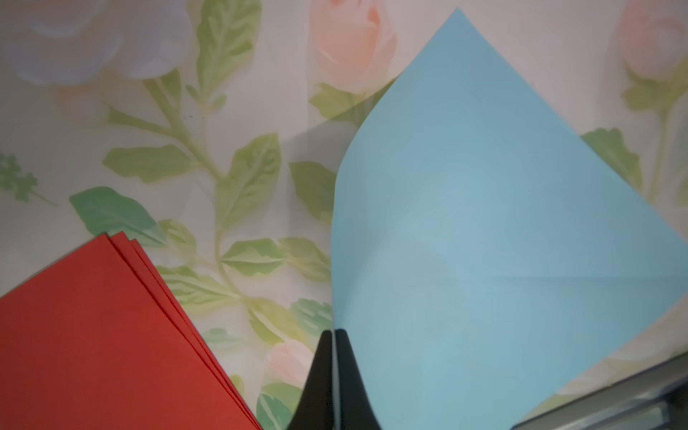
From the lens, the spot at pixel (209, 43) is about 0.123 meters away.
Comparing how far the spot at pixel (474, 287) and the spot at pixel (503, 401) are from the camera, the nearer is the spot at pixel (474, 287).
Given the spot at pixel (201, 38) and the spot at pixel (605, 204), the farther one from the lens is the spot at pixel (605, 204).
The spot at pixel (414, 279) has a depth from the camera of 0.149 meters.
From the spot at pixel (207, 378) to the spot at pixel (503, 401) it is 0.211 meters.
